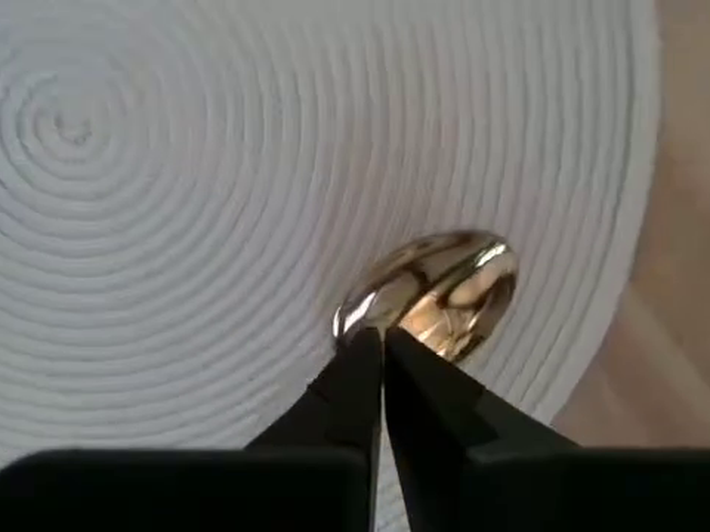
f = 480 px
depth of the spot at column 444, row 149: 15.1 centimetres
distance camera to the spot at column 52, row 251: 14.6 centimetres
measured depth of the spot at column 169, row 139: 14.4 centimetres
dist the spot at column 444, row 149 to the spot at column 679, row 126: 7.7 centimetres
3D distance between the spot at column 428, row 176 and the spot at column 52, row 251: 12.0 centimetres
